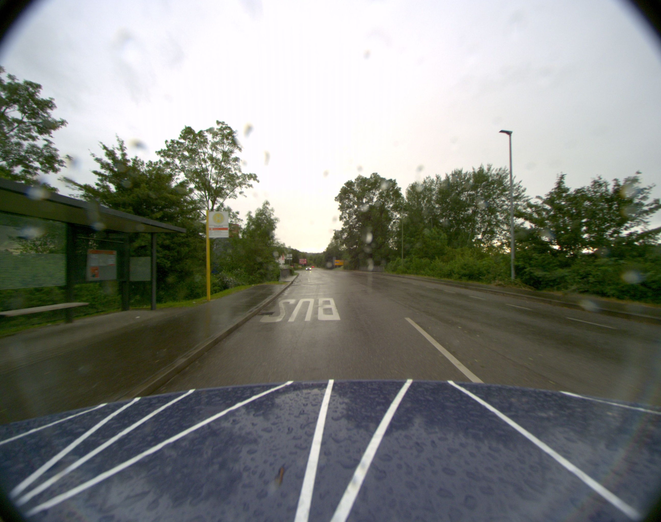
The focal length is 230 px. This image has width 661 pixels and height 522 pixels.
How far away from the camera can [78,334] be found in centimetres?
501

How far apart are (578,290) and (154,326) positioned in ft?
46.7

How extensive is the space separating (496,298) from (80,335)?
13.8 meters

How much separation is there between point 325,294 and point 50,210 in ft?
32.3

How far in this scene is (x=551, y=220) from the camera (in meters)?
12.8

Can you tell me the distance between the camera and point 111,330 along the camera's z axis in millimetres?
5303

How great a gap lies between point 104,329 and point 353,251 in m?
47.4

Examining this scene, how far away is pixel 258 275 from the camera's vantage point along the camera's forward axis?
58.0ft

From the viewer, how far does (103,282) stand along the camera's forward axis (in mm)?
6278

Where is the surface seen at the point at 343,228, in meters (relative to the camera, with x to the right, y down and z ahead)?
(2.69, -8.10, 53.44)

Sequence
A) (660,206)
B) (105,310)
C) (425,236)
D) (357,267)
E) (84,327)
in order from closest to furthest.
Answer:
(84,327) → (105,310) → (660,206) → (425,236) → (357,267)

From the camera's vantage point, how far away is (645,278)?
283 inches

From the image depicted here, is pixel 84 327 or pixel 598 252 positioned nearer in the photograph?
pixel 84 327

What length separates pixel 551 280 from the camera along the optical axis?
34.5ft

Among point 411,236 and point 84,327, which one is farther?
point 411,236

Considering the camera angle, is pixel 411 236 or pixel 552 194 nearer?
pixel 552 194

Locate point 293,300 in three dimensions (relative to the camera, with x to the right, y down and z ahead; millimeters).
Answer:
(-1749, 1687, 10545)

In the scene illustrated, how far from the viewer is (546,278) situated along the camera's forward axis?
10304 mm

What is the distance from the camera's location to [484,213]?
34608mm

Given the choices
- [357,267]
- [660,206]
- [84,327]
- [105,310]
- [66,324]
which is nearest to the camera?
[84,327]

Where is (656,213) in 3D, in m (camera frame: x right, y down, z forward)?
(14.58, -2.25, 10.42)

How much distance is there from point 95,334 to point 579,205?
16.9 m

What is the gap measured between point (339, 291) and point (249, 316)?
7246mm
